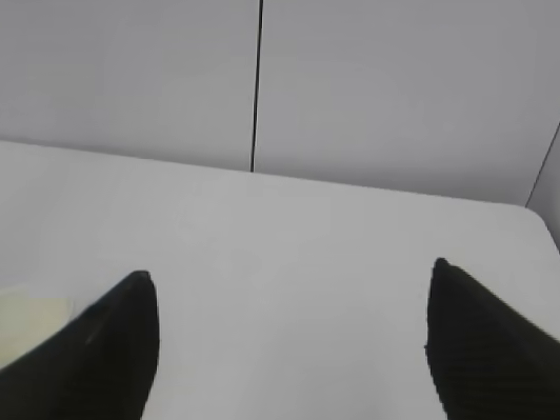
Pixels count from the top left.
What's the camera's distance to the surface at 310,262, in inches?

21.2 in.

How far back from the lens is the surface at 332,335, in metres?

0.464 m.

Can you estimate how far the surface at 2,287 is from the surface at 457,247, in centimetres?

45.7 cm.

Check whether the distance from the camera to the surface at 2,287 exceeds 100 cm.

Nope.

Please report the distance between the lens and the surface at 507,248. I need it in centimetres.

57.9 cm.

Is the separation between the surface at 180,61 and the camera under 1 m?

Yep.

